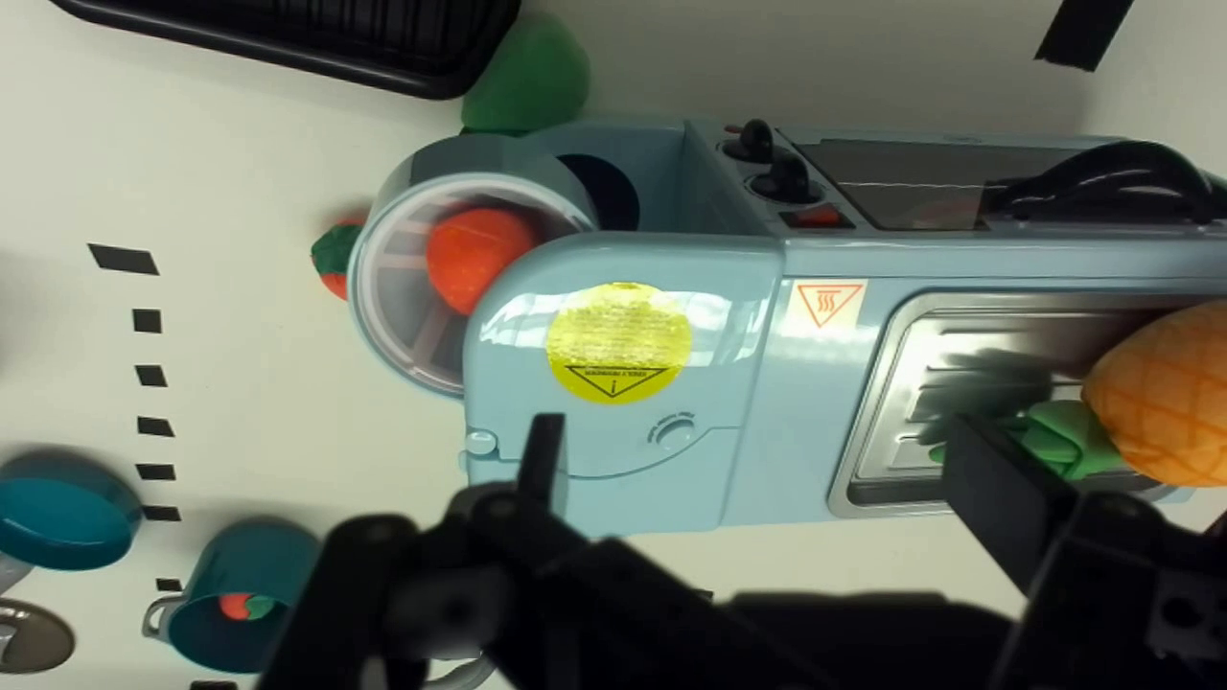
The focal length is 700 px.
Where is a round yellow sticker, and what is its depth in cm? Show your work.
Position in the image: (619, 329)
Edges: (546, 343), (691, 343)
Apparent span = 691 - 546 = 145 px
Physical span ≈ 6.5 cm
Depth = focal length × physical span / apparent span = 700 × 6.5 / 145 = 31.4 cm
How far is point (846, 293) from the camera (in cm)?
32.0
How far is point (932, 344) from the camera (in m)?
0.351
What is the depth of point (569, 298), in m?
0.296
